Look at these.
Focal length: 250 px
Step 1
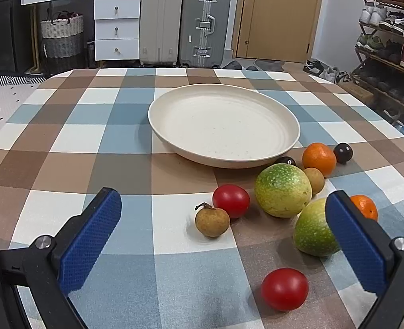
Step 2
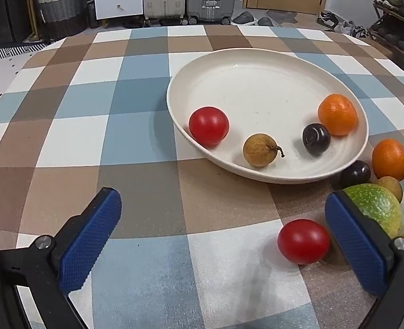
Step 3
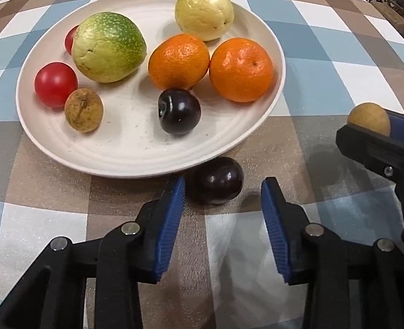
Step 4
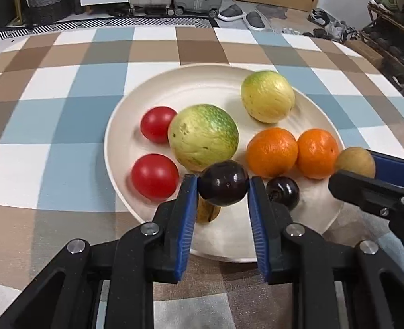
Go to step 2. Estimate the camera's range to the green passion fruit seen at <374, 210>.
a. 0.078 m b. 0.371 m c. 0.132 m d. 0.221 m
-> c.
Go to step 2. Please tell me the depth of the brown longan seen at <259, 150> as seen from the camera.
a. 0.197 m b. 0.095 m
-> a.
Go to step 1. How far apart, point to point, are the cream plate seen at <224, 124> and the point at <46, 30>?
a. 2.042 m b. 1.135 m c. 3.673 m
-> a.
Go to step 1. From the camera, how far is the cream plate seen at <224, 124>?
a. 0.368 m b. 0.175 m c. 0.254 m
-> a.
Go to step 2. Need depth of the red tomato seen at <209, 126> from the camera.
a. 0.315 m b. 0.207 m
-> b.
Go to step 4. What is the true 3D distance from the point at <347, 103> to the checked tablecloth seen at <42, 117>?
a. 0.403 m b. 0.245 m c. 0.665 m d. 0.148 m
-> a.
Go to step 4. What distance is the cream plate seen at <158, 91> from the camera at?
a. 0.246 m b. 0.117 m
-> a.
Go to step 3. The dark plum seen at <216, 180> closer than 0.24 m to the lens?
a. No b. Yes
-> b.
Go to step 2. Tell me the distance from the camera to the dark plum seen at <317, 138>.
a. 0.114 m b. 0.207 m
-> b.
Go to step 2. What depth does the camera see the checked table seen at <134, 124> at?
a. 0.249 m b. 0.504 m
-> a.
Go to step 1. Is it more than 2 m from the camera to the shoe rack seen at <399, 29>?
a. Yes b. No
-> b.
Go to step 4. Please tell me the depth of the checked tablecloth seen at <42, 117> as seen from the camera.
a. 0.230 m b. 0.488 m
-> a.
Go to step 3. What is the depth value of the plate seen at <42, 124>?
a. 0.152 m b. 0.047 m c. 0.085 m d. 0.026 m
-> a.
